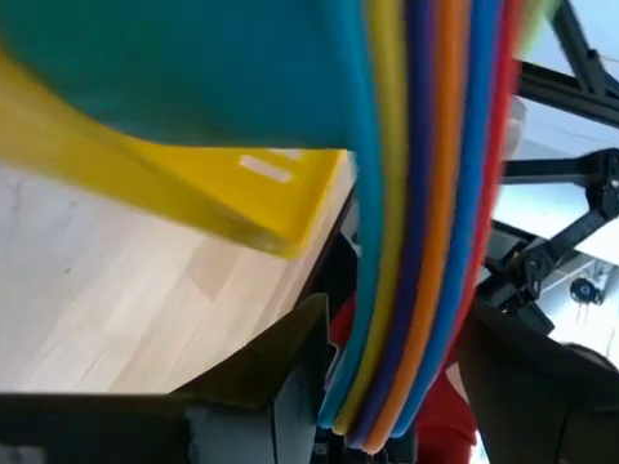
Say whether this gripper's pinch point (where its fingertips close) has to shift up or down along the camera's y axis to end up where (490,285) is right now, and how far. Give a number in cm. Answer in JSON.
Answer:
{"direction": "down", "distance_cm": 6.9}

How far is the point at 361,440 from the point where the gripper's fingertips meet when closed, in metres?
0.03

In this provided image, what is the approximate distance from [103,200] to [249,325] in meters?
0.21

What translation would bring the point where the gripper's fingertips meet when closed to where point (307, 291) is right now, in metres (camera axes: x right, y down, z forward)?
(-0.022, 0.046, 0.356)

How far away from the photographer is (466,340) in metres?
0.09

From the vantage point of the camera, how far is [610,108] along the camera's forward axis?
0.51 meters

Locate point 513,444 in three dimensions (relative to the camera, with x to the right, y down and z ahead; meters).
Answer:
(0.036, 0.038, 0.070)

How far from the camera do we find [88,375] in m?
0.16

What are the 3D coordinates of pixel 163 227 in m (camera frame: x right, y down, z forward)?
(-0.055, -0.002, 0.165)

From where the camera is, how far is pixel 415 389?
0.253 ft

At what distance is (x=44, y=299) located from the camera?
0.12 metres

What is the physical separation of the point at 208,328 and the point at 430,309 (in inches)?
7.97

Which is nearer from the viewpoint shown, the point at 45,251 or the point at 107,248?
the point at 45,251

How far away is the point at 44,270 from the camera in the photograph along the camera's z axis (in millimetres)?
120

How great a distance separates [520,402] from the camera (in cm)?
6.8

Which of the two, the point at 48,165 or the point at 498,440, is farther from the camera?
the point at 48,165

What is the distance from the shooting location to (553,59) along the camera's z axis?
52.7 centimetres

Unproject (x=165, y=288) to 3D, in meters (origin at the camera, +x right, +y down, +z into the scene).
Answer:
(-0.061, 0.024, 0.185)

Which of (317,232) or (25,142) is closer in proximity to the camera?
(25,142)

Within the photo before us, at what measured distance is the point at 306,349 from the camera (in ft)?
0.25

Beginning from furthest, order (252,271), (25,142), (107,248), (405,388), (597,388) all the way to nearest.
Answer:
(252,271) → (107,248) → (25,142) → (405,388) → (597,388)

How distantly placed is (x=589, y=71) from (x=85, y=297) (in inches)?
22.95

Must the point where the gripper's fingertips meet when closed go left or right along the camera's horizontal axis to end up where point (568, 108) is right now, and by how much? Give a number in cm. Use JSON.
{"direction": "right", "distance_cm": 32.9}

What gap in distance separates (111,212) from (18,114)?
0.147ft

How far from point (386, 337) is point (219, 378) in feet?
0.09

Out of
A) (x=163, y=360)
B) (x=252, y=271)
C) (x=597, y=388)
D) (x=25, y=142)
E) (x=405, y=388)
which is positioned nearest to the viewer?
(x=597, y=388)

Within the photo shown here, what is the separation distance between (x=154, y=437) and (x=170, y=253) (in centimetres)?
14.7
